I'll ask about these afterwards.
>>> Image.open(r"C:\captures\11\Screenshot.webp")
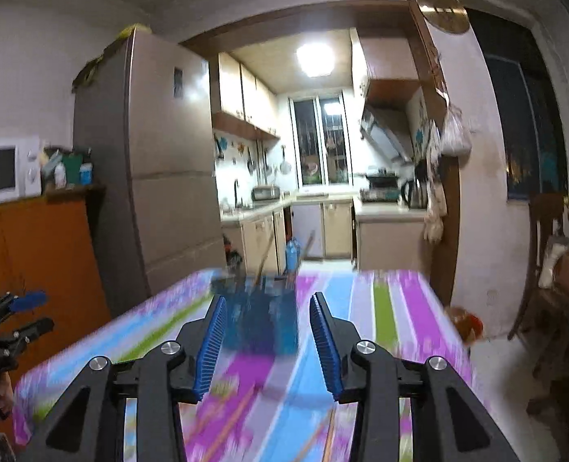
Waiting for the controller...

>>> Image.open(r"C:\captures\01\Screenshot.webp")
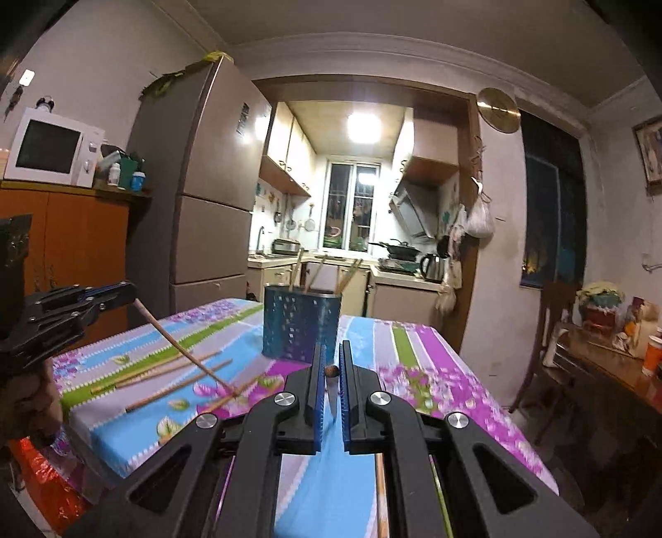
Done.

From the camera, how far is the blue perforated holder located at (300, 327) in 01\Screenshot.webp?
18.3 inches.

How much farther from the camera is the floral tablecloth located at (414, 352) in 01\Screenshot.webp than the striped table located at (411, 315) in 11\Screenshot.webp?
4.0 inches.

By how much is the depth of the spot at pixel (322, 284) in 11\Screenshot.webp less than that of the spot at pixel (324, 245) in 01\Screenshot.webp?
119.8 inches.

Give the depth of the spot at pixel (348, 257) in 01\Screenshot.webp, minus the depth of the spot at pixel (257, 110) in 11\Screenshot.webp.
38.5 inches.

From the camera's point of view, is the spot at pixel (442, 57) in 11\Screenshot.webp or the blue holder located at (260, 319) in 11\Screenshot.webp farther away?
The spot at pixel (442, 57) in 11\Screenshot.webp.

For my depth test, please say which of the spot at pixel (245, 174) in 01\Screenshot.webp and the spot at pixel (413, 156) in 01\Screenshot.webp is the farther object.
The spot at pixel (413, 156) in 01\Screenshot.webp.

